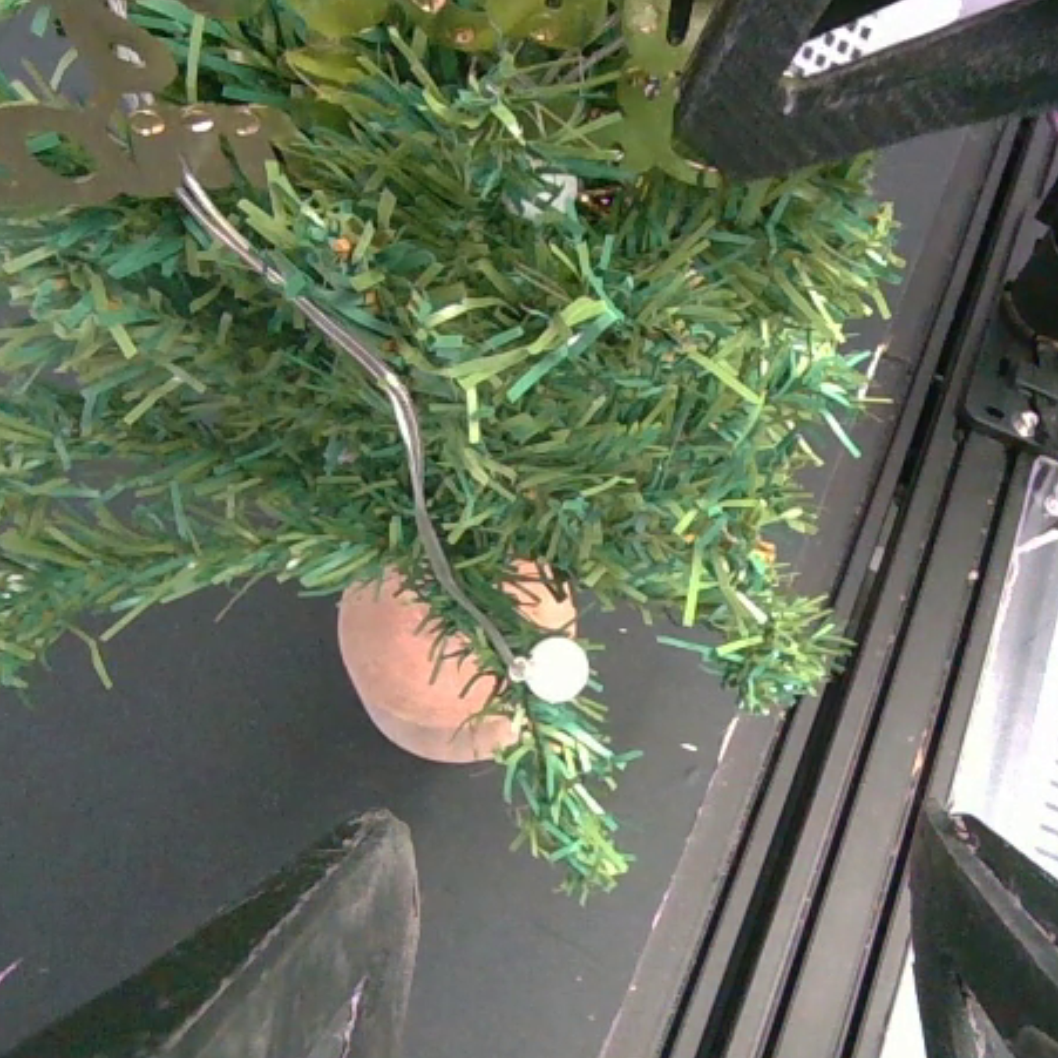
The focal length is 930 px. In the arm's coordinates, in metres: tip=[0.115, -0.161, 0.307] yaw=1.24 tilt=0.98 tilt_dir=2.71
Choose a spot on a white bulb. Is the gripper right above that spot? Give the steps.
White bulb: at (559, 662)
Where the gripper would land: (560, 1012)
Offset right in the picture ≈ -0.013 m
Offset up in the picture ≈ 0.064 m
Picture right, in the arm's axes = (cos(yaw), sin(yaw)) = (cos(1.24), sin(1.24)) = (0.325, 0.946)
Picture up, in the arm's axes = (-sin(yaw), cos(yaw)) = (-0.946, 0.325)
Move = offset right * picture right + offset up * picture up = -0.013 * (0.325, 0.946) + 0.064 * (-0.946, 0.325) = (-0.065, 0.009) m
Target = tip + move = (0.115, -0.161) + (-0.065, 0.009) = (0.050, -0.152) m
Distance to move = sqrt((-0.065)^2 + 0.009^2) = 0.066 m
Lined up (within 0.02 m)? 0.066 >= 0.02, so no
